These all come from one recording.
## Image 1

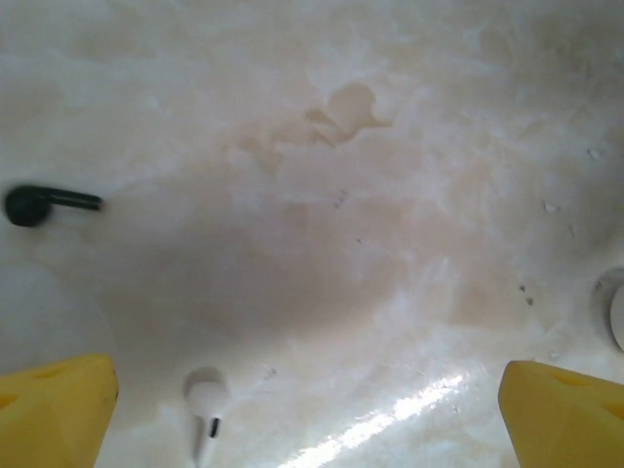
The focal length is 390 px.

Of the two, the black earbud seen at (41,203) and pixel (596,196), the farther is pixel (596,196).
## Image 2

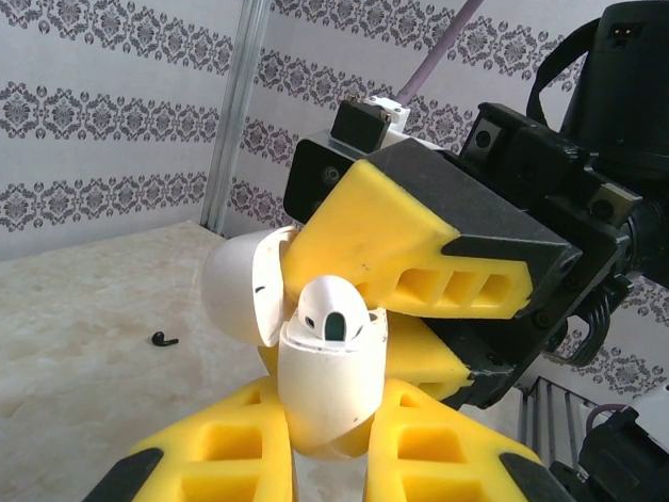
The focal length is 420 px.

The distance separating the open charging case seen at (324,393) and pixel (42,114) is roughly sixty-six centimetres.
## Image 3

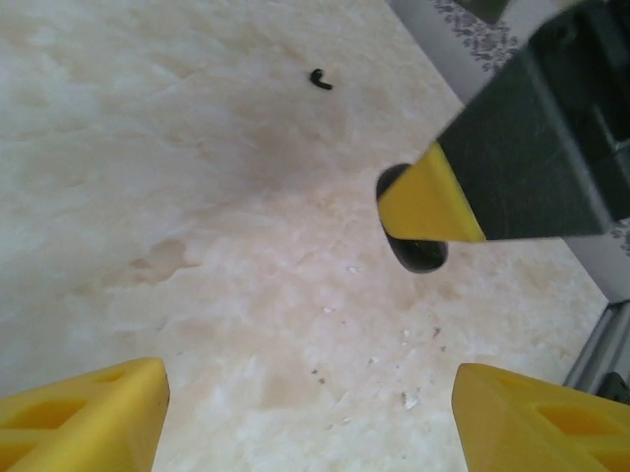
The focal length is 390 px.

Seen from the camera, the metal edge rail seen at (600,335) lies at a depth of fifty-four centimetres.
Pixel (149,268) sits twenty-five centimetres from the camera.
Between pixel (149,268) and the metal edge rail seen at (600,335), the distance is sixty-one centimetres.
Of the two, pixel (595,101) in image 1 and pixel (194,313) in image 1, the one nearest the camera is pixel (194,313) in image 1.
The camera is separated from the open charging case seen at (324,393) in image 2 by seven centimetres.
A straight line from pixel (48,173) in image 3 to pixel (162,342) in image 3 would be thirteen centimetres long.
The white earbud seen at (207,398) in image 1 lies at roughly sixteen centimetres from the camera.
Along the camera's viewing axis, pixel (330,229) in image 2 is ten centimetres out.
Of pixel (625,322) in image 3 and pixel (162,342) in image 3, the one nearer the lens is pixel (162,342) in image 3.
